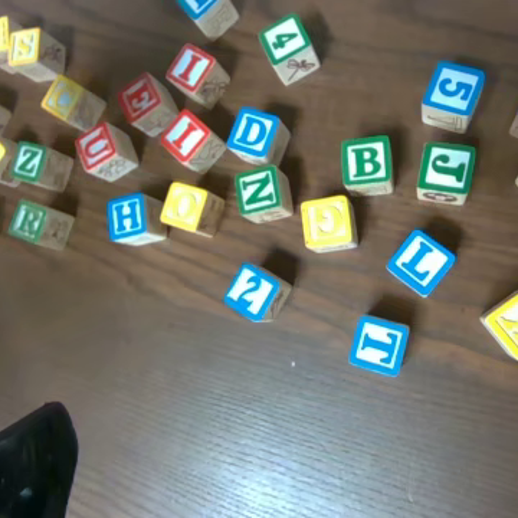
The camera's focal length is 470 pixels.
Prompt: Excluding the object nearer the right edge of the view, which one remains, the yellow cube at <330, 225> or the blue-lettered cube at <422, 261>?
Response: the yellow cube

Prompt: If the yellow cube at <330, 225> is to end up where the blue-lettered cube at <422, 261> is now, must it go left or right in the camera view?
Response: right

